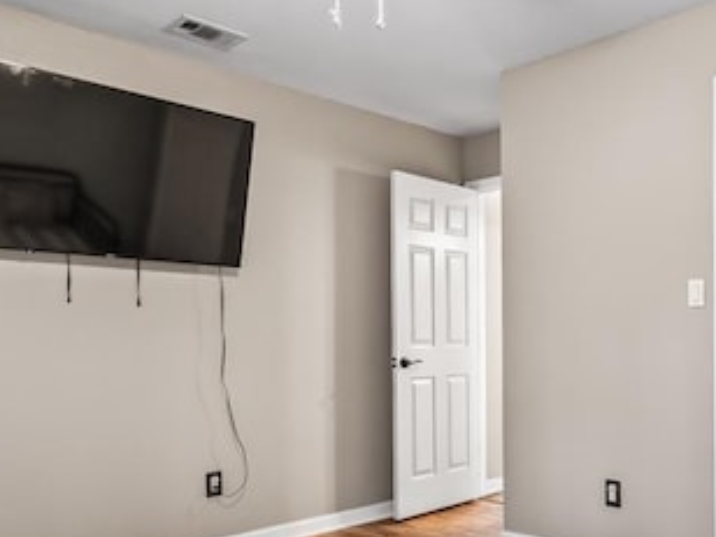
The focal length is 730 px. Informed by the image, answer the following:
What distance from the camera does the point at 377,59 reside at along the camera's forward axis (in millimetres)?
3668

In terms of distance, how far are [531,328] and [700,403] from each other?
3.13ft

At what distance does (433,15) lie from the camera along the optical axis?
3.14 metres

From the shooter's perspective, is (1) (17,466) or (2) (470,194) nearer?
(1) (17,466)

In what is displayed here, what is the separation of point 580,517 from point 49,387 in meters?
2.40

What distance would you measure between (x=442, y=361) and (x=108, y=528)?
2063mm

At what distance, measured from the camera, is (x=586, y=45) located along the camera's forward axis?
3.36 metres

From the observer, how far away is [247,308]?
3945 millimetres

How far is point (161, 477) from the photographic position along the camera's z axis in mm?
3598

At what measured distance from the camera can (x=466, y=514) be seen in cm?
433

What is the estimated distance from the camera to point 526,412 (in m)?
3.53

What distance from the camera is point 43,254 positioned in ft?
11.1

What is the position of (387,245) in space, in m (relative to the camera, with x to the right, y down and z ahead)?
(0.20, -0.13, 4.55)

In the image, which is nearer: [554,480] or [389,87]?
[554,480]

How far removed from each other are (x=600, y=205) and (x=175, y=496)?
7.98 feet

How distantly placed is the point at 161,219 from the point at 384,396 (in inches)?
67.2

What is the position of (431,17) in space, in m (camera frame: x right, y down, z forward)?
(0.33, -1.05, 3.17)

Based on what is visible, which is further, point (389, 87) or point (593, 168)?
point (389, 87)

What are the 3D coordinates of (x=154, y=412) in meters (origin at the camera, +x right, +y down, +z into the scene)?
(-0.93, 0.69, 3.61)

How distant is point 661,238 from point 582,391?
2.62ft

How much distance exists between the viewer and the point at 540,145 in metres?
3.56
